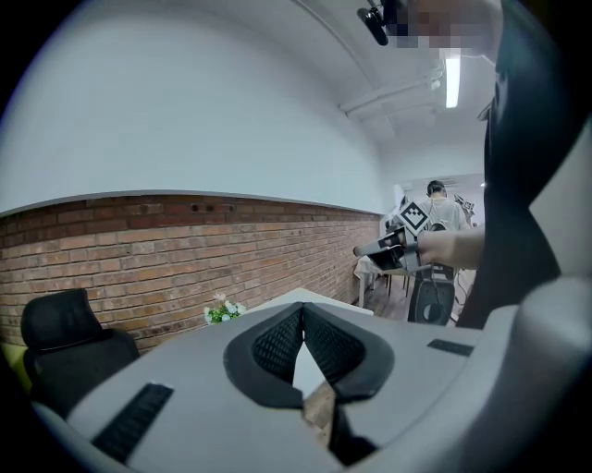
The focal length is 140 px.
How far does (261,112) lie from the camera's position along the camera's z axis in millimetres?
679

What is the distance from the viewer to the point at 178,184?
443 millimetres

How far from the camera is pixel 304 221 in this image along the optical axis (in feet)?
3.792

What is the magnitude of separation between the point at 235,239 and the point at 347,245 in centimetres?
135.8

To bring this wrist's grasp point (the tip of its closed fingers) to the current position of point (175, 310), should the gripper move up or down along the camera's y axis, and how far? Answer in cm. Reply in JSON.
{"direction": "down", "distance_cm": 32.5}

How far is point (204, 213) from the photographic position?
64.6 centimetres

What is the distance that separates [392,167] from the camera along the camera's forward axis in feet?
8.306

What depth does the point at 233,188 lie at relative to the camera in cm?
61.5

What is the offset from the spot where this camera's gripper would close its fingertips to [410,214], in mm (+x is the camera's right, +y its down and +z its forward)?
(254, -103, 160)

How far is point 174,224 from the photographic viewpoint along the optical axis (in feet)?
1.782

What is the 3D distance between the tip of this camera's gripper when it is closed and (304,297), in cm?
93.6

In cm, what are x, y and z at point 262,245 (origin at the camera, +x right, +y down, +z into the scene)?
(-22.6, 6.1, 88.9)

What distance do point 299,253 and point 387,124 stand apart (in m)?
2.899

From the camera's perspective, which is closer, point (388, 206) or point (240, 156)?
point (240, 156)

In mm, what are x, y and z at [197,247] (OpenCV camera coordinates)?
(-506, 57, 621)

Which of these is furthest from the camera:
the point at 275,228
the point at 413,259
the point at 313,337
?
the point at 275,228

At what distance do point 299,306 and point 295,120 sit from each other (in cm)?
121.1

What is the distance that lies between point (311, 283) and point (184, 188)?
45.02 inches

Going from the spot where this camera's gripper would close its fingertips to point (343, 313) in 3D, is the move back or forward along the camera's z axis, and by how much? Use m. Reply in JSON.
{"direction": "back", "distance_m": 0.024}

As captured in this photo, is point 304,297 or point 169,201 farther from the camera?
point 304,297

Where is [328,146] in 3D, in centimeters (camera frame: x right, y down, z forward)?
(30.2, -85.8, 118.3)

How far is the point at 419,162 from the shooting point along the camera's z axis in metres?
2.172

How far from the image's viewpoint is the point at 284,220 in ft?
3.318

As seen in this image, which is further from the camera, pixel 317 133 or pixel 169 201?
pixel 317 133

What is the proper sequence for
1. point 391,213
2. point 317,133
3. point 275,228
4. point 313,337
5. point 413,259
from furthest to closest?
point 391,213 → point 317,133 → point 275,228 → point 413,259 → point 313,337

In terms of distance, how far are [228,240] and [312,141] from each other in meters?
0.985

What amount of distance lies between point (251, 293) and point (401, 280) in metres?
3.126
